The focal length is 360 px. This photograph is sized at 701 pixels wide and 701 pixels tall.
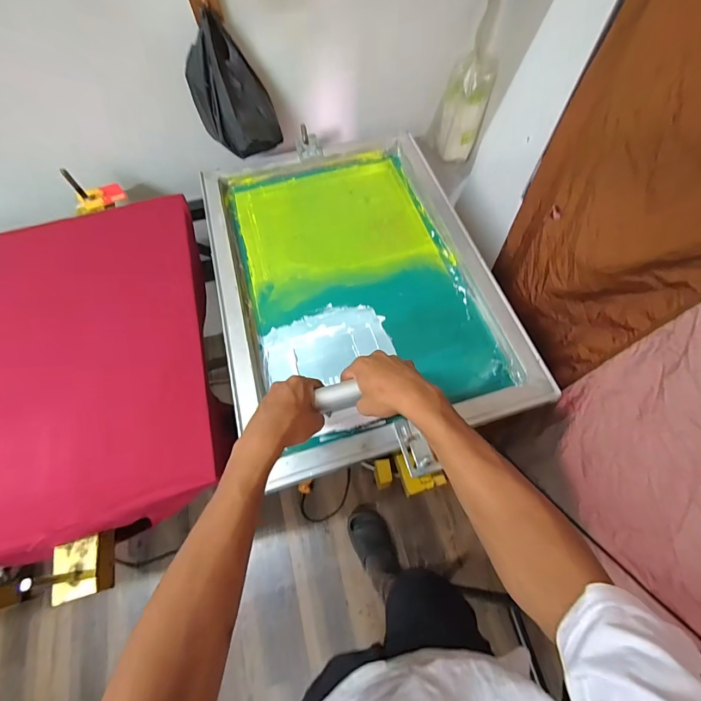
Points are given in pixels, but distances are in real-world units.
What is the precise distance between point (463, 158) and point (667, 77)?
648mm

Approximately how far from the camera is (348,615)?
115.7 centimetres

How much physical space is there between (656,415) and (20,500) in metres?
0.893

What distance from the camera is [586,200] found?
506 millimetres

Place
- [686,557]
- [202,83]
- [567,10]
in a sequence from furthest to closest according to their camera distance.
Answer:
1. [202,83]
2. [567,10]
3. [686,557]

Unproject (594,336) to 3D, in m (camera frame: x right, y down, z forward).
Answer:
(0.414, -0.025, 0.601)

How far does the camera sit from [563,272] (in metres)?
0.587

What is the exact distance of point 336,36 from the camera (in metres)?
0.724

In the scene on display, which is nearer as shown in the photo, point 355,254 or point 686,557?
point 686,557

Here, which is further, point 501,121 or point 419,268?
point 501,121

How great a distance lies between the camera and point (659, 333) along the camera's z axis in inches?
18.41

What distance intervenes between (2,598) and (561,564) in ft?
5.554

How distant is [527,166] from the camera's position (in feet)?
2.601

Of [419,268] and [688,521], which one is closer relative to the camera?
[688,521]

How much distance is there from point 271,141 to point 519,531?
0.847 meters

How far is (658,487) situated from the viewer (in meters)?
0.482

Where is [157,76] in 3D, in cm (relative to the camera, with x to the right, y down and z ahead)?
(-65.3, -93.3, 126.7)

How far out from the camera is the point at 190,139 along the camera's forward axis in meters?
1.307

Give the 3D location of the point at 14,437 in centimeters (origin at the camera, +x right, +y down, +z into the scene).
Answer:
(-50.5, 13.1, 57.3)

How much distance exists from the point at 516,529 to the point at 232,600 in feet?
0.794

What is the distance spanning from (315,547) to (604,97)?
1345mm

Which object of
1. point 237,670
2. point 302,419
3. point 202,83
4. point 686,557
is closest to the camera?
point 302,419

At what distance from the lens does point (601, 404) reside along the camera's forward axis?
1.854 ft
